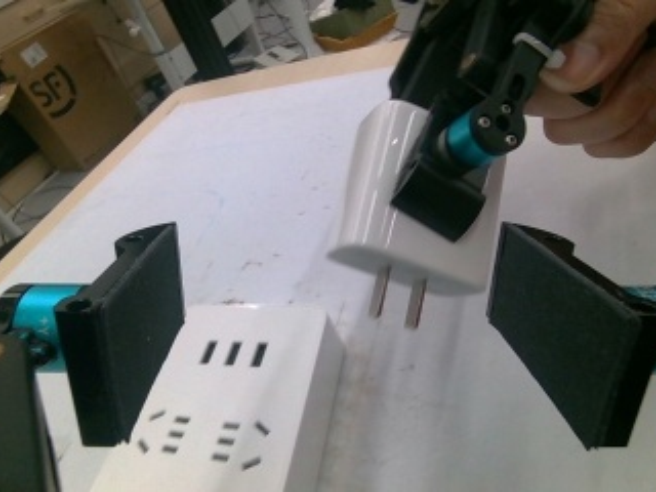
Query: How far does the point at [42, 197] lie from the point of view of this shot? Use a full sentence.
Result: In camera coordinates, the point at [42, 197] has a depth of 85.0 in.
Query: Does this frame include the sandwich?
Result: No
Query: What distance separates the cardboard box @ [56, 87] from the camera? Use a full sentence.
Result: The cardboard box @ [56, 87] has a depth from the camera of 83.4 in.
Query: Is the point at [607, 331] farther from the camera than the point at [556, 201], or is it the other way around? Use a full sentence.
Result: Comparing the point at [607, 331] with the point at [556, 201], the object at greater depth is the point at [556, 201].
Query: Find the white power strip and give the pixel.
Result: [234, 411]
